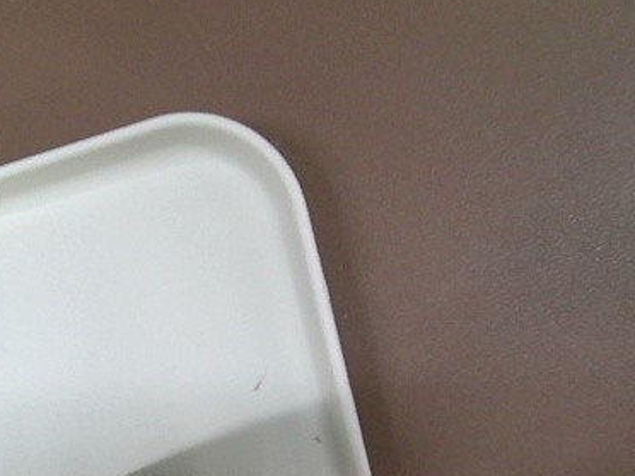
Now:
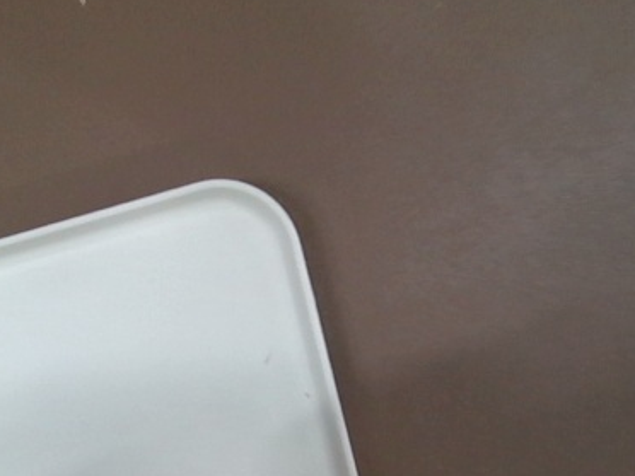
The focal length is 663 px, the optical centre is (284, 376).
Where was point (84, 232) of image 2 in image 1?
out of view
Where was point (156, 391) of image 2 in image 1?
[97, 429]
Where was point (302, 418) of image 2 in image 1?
[310, 474]
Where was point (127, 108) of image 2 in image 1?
[65, 24]
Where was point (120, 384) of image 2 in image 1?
[46, 418]
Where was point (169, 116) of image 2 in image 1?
[124, 34]
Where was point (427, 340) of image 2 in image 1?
[501, 358]
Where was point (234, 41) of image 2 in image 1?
out of view
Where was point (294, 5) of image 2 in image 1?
out of view
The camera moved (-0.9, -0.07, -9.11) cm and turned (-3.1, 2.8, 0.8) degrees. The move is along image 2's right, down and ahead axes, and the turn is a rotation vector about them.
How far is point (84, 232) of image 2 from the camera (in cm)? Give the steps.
Same point in image 1: out of view, so can't triangulate
Depth ≈ 27.4 cm
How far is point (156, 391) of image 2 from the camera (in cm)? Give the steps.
Same point in image 1: (97, 429)
Lens distortion: small
With the camera's turn undone = (97, 429) rotated by (3.1, -2.8, -0.8) degrees = (63, 396)
Parallax in x = 63 - 156 = -93 px
Pixels from centre = 63 - 284 = -221 px
Depth = (focal length * move right - pixels from centre * move ahead) / parallax = (663 * (-0.9) - (-221) * (-9.11)) / (-93) = (-596.7 - 2013.31) / (-93) = -2610.01 / (-93) = 28.1 cm
